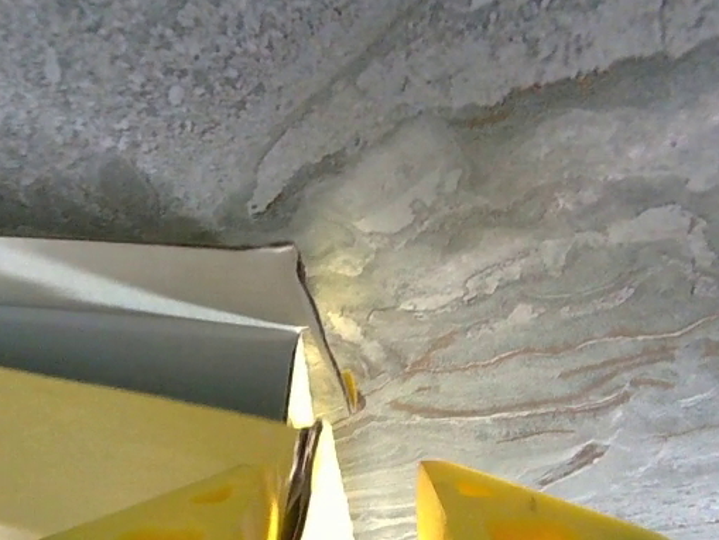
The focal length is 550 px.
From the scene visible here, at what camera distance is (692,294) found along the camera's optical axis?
0.101 metres

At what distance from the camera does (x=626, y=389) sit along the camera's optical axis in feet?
0.393

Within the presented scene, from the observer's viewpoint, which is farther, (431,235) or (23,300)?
(23,300)

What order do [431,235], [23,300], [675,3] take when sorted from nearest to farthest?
[675,3] → [431,235] → [23,300]

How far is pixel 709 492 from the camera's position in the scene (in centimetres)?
14.1

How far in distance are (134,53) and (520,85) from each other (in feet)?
0.192

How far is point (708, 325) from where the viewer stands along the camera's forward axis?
0.347ft

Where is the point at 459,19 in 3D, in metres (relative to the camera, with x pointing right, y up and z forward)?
(0.014, 0.034, 0.076)

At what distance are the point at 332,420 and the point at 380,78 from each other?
0.090m

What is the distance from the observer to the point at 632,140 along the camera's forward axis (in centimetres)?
8.4

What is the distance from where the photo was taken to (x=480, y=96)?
0.083 metres

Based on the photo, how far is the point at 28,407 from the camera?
0.356ft

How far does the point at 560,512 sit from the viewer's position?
0.237ft

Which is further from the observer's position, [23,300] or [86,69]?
[23,300]

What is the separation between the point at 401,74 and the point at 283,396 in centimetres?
6.5

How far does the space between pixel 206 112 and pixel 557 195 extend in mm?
59

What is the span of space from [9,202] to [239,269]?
4.8cm

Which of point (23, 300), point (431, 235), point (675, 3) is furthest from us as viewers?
point (23, 300)

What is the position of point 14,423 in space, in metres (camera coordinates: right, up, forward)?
(-0.069, -0.031, 0.107)

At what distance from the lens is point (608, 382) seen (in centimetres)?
11.9

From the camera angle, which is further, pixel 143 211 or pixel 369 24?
pixel 143 211

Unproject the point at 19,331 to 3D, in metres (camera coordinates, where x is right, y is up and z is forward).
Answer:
(-0.079, -0.014, 0.124)

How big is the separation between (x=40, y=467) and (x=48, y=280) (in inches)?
1.55
